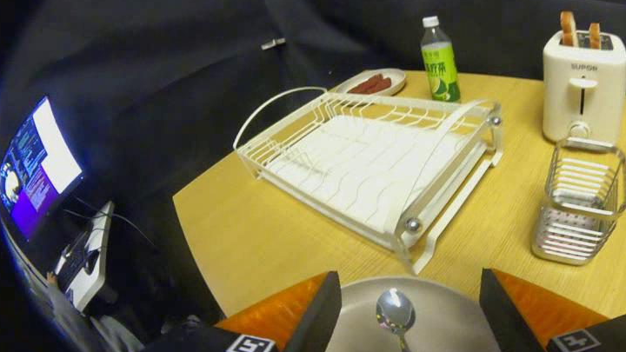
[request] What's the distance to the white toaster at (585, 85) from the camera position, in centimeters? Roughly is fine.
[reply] About 20 cm
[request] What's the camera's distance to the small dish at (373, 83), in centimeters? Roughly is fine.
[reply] About 70 cm
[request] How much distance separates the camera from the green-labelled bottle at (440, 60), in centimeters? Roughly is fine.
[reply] About 43 cm
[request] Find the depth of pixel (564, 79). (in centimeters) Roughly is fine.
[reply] About 23 cm
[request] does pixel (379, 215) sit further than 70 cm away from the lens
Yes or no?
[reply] No
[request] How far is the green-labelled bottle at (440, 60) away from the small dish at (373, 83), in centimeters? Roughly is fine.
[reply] About 28 cm
